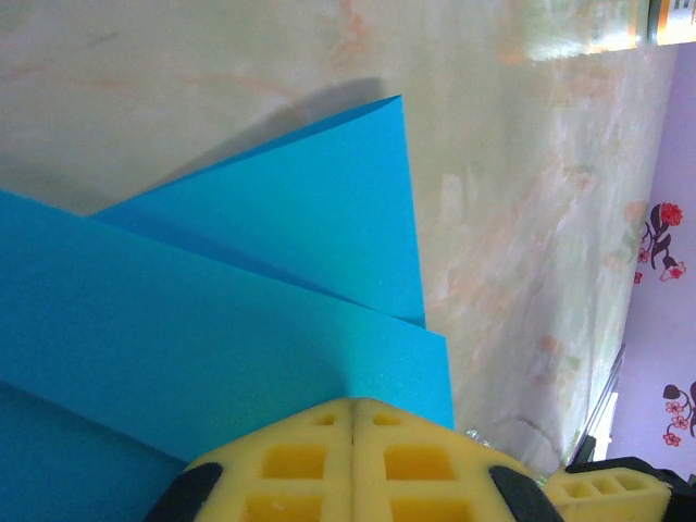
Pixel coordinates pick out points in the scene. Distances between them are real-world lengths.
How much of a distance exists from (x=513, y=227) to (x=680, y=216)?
0.511 meters

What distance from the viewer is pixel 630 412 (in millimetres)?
632

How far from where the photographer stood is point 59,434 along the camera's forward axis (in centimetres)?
5.4

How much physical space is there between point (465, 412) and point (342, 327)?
98 mm

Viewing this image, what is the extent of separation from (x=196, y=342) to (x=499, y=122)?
0.385ft

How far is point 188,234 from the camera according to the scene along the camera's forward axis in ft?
0.198

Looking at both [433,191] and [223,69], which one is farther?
[433,191]

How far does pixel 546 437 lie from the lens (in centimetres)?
29.1

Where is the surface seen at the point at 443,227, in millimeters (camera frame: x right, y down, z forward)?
(27, -9, 120)

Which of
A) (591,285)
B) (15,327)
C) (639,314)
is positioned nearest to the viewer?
(15,327)

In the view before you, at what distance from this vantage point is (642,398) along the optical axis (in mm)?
617

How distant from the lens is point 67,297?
0.164 ft

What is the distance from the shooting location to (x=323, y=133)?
7.5 cm

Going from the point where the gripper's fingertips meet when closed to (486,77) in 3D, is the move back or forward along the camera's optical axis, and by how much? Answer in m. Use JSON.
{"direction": "forward", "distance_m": 0.029}

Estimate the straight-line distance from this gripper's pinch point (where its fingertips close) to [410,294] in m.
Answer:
0.028

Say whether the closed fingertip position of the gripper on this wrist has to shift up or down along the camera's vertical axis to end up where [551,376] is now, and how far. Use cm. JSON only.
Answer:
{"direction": "down", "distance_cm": 4.3}

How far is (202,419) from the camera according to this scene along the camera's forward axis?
0.220 ft

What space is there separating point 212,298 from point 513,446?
0.218 meters

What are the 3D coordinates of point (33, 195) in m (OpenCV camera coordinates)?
(-0.035, -0.007, 0.046)

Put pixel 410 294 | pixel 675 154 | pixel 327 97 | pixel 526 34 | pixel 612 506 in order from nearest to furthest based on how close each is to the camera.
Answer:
pixel 327 97, pixel 410 294, pixel 526 34, pixel 612 506, pixel 675 154

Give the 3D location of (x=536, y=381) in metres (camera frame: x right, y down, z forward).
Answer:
(0.106, 0.068, 0.239)

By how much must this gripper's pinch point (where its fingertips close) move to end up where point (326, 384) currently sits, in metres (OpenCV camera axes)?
(-0.005, -0.005, -0.009)

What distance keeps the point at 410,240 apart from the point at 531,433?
210 mm

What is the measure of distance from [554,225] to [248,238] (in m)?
0.183

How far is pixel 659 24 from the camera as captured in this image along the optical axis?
0.298m

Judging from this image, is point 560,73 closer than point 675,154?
Yes

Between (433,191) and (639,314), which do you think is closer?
(433,191)
